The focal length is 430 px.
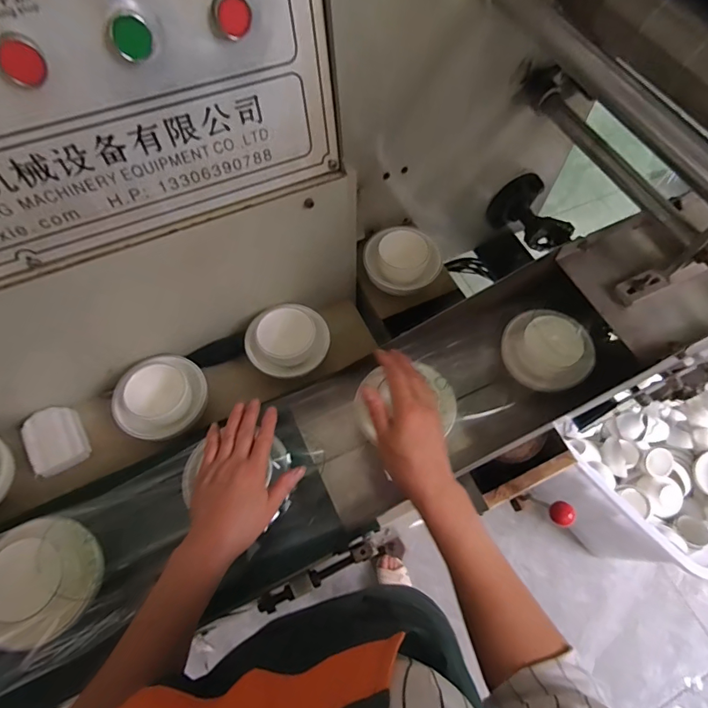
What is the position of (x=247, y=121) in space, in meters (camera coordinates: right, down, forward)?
(-0.097, -0.210, 0.410)

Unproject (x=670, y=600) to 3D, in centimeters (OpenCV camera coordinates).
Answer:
(91.9, 71.6, 115.0)

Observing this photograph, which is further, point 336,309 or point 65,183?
point 336,309

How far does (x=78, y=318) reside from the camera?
0.504 metres

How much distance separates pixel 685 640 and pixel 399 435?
1.345m

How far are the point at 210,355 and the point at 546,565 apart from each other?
1.155 metres

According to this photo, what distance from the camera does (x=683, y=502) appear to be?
0.983 meters

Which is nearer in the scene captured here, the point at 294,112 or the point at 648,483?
the point at 294,112

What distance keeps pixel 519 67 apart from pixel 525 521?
1.132 meters

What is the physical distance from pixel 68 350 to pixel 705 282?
2.641ft

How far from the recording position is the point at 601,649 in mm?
1107

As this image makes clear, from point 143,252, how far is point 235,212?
0.343ft

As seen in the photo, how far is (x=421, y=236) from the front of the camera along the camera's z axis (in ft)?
2.078

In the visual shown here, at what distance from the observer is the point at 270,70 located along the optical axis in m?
0.390

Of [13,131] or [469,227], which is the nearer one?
[13,131]

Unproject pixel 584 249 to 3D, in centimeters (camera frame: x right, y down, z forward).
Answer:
(29.1, -12.9, 53.5)

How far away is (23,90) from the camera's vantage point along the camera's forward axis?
327mm

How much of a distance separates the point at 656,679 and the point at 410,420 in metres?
1.301

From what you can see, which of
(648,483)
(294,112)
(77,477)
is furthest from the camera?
(648,483)

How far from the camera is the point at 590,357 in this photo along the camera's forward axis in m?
0.513

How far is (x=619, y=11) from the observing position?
434 mm

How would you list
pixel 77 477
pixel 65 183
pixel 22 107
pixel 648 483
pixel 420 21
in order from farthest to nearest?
pixel 648 483
pixel 77 477
pixel 420 21
pixel 65 183
pixel 22 107

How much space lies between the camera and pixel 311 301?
2.087 ft
